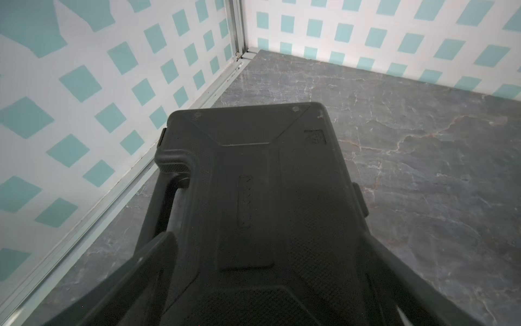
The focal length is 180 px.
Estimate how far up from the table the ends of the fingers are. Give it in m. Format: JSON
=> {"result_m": 0.091}
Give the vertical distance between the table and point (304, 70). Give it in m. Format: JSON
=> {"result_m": 0.000}
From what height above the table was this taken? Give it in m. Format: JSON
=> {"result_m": 0.197}
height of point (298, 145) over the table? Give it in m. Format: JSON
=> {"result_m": 0.063}
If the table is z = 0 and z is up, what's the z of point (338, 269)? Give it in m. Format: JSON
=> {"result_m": 0.064}
